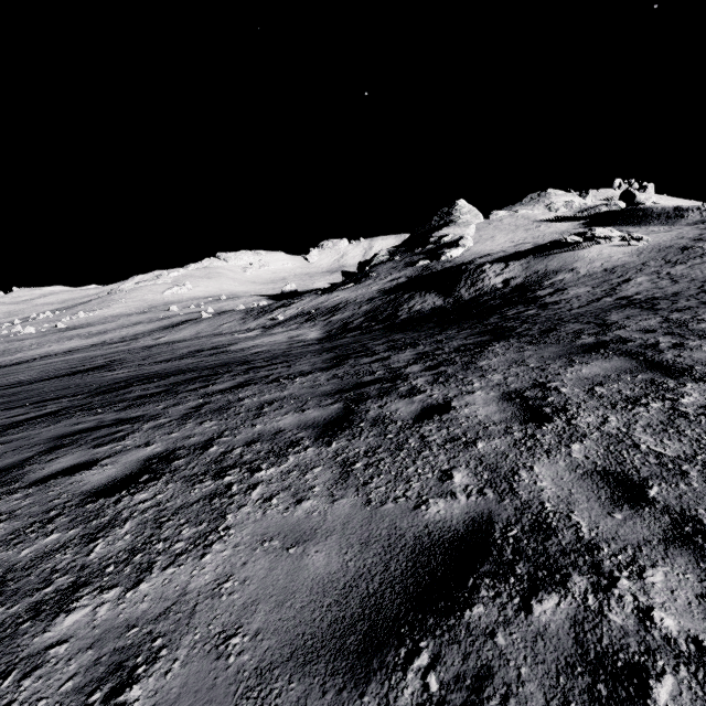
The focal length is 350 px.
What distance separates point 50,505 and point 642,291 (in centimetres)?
1684

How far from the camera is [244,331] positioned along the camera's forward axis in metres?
37.2

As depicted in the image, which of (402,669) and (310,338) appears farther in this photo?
(310,338)

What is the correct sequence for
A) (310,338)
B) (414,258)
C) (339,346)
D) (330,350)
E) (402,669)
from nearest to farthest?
(402,669) < (330,350) < (339,346) < (310,338) < (414,258)

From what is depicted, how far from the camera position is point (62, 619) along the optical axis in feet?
6.15

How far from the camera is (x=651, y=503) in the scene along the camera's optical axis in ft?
6.93

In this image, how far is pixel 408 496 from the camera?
2523 mm

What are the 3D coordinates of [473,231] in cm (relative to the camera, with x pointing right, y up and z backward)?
(2248, 2268, -6569)

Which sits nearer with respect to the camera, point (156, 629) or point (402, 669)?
point (402, 669)

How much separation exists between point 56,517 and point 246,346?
20043 millimetres

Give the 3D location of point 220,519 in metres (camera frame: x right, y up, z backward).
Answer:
(-0.98, -1.22, -2.59)

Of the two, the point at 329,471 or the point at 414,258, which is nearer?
the point at 329,471

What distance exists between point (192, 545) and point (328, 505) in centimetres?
93

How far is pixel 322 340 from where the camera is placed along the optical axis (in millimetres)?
22141

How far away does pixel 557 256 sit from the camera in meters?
27.8

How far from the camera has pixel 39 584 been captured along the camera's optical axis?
7.11ft

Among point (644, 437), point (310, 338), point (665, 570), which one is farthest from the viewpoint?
point (310, 338)

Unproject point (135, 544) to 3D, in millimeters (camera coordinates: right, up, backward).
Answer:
(-1500, -1317, -2430)

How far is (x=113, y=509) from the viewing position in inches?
116

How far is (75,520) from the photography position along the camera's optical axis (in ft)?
9.36

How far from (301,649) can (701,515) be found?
2234 millimetres

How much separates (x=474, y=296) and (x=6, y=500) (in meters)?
25.7

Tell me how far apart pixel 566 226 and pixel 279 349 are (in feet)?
199
